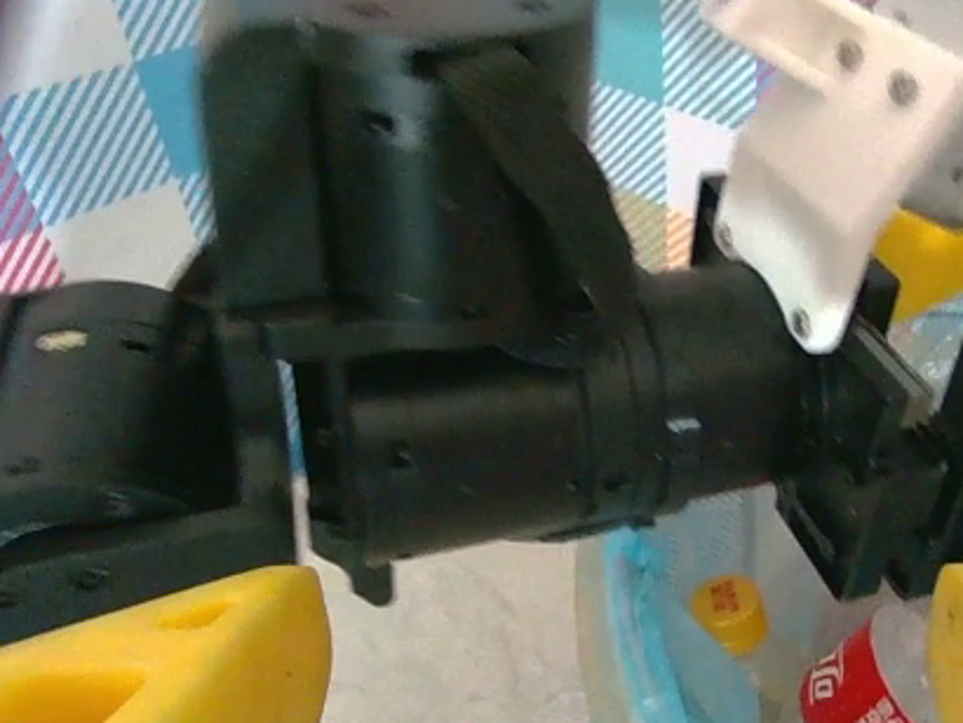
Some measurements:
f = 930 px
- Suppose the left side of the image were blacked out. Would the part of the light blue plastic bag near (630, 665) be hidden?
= no
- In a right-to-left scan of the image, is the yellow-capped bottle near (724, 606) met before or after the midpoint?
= before
